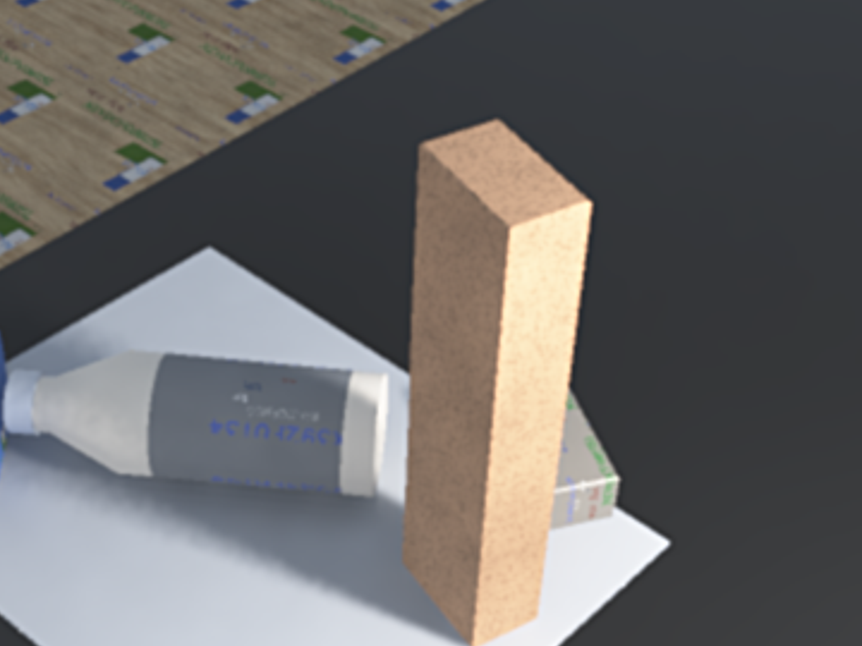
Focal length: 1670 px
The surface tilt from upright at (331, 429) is 45°.
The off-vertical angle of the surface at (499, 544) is 0°.
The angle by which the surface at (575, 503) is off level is 90°.
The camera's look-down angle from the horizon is 40°.
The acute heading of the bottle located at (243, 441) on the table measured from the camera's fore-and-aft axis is 86°.
